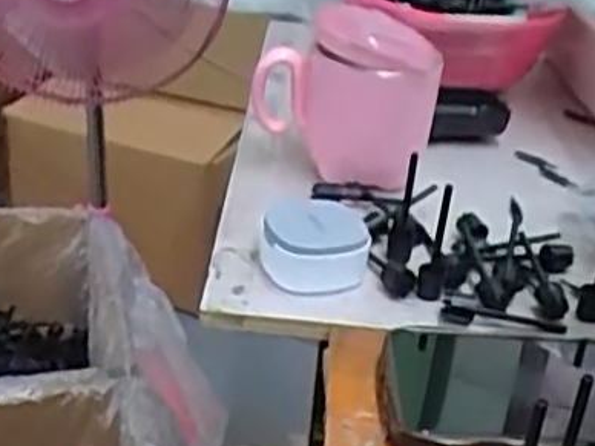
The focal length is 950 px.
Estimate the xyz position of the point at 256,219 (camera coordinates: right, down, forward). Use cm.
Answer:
(-2.2, -0.2, 50.5)

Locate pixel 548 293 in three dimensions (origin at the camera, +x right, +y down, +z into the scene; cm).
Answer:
(12.9, 3.6, 48.1)

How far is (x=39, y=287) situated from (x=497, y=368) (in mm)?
752

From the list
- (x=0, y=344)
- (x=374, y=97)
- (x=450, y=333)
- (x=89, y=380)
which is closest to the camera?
(x=450, y=333)

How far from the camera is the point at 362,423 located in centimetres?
39.3

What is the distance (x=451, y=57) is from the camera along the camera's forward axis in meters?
0.658

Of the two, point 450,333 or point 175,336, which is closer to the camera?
point 450,333

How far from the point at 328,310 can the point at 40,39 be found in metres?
0.711

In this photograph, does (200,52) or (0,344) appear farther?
(200,52)

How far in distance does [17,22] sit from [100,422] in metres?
0.496

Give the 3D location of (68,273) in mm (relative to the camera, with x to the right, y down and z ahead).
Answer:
(-261, 58, 1089)

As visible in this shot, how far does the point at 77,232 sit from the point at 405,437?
29.51 inches

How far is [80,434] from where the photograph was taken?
789 millimetres

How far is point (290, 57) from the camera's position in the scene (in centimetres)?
57.4

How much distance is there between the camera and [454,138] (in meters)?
0.664

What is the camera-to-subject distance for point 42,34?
1.065 metres

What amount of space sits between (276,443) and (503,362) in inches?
40.10

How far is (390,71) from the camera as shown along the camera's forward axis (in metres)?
0.552

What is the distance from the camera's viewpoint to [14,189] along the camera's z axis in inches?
70.26

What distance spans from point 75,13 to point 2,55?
0.364 ft

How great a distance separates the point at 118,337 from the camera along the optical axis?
33.78 inches

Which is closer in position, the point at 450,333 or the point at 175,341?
the point at 450,333

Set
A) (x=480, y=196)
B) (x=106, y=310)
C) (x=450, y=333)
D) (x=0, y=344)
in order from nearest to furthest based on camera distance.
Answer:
(x=450, y=333) < (x=480, y=196) < (x=106, y=310) < (x=0, y=344)
